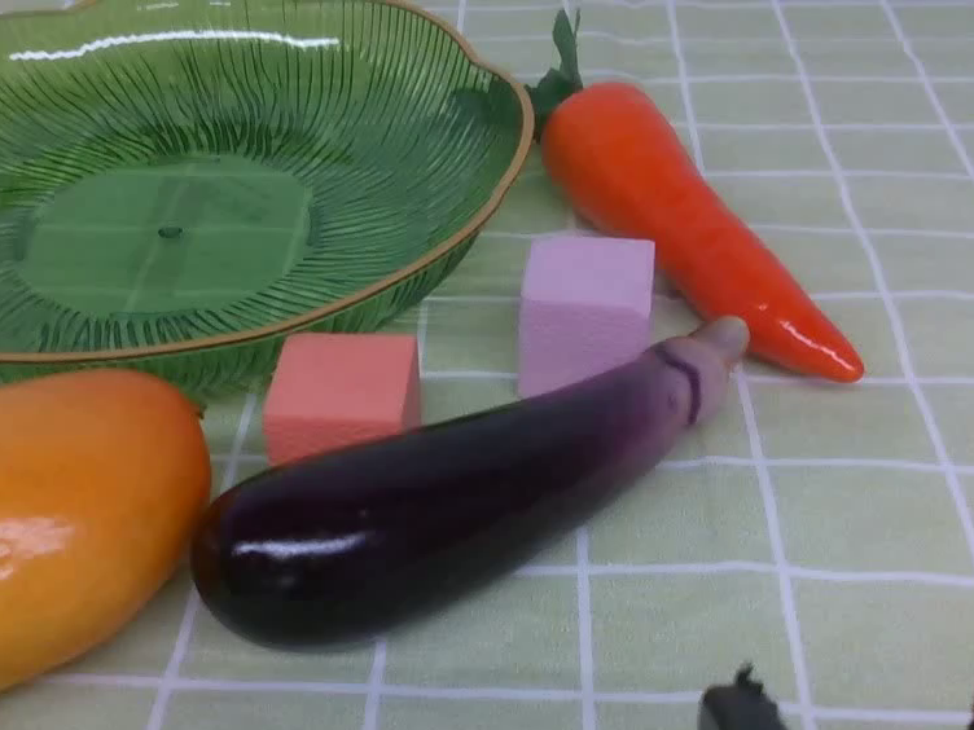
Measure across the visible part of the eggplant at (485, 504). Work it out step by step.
Actual size ≈ 3.7 cm
Edges: (457, 418), (508, 572)
Size in pixels = √((508 - 457)² + (572 - 418)²) = 162 px
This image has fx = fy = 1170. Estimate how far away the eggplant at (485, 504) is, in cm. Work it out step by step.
Depth = focal length × actual size / size in pixels = 1170 × 3.7 / 162 = 26.7 cm
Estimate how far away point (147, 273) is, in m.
0.394
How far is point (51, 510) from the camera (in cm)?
24.1
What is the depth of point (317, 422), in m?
0.283
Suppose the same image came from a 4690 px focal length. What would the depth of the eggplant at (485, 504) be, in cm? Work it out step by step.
Depth = focal length × actual size / size in pixels = 4690 × 3.7 / 162 = 107.1 cm
